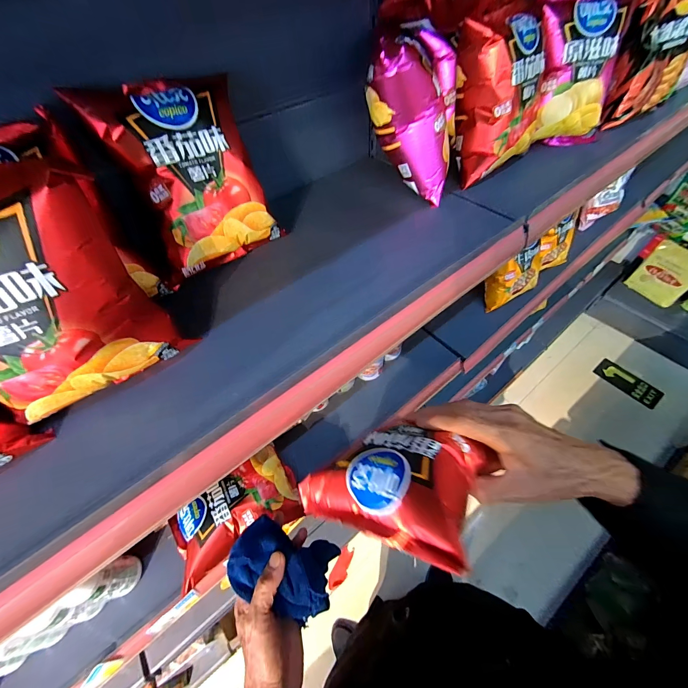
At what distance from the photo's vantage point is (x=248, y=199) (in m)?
0.341

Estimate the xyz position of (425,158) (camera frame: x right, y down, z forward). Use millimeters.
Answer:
(111, -253, 406)

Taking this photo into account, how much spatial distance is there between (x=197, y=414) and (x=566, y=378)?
77.91 inches

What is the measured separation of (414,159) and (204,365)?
0.381 meters

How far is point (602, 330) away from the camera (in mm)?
1783

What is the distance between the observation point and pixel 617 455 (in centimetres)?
28.0

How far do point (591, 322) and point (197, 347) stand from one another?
2235 mm

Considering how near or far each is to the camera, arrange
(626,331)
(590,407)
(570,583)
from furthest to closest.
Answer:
(626,331) → (590,407) → (570,583)

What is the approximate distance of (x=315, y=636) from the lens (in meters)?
1.116

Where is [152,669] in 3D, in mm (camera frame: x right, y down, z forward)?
(-420, 715, 655)

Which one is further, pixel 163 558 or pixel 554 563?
pixel 554 563

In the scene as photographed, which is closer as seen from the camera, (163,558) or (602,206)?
(163,558)

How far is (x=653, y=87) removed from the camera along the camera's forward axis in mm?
505

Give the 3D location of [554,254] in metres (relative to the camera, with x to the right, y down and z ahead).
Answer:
(0.533, -0.226, 0.753)

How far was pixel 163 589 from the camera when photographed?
487 millimetres

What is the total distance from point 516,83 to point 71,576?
0.684 meters

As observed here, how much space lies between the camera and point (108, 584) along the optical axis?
0.415m

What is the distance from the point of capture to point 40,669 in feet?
1.417

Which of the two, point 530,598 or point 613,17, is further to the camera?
point 530,598

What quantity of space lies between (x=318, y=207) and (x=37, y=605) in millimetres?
505

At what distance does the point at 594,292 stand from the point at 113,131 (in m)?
2.279

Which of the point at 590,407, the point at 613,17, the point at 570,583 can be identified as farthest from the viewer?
the point at 590,407

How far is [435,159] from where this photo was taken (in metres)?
0.406
